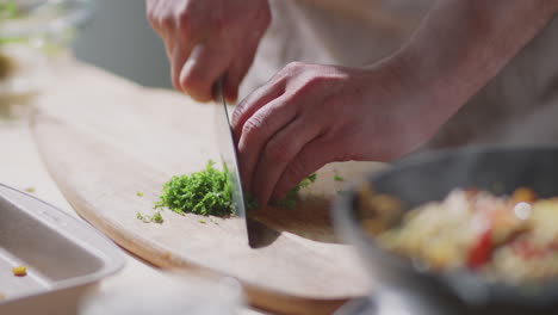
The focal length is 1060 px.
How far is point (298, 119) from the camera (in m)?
0.803
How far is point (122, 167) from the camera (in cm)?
91.8
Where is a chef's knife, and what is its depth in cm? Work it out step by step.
Pixel: (230, 160)
Edge pixels: (216, 84), (250, 246)
Size in pixels = sqrt((250 - 216)^2 + (246 - 84)^2) = 166 px
Physical size: about 12.9 cm
Distance = focal length * physical size / size in pixels = 1060 * 12.9 / 166 = 82.4 cm
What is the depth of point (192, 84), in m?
0.905
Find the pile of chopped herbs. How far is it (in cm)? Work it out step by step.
Pixel: (212, 193)
Edge pixels: (161, 193), (315, 180)
Size in pixels = sqrt((315 - 161)^2 + (193 - 180)^2) = 155 px
Physical size: about 12.1 cm
Distance = focal length * physical size / size in pixels = 1060 * 12.1 / 155 = 82.7 cm
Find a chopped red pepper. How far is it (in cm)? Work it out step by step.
Pixel: (481, 249)
Edge pixels: (472, 269), (490, 228)
Size in pixels = sqrt((490 - 472)^2 + (269 - 228)^2) = 45 px
Physical size: about 2.4 cm
Distance = focal length * physical size / size in pixels = 1060 * 2.4 / 45 = 56.5 cm
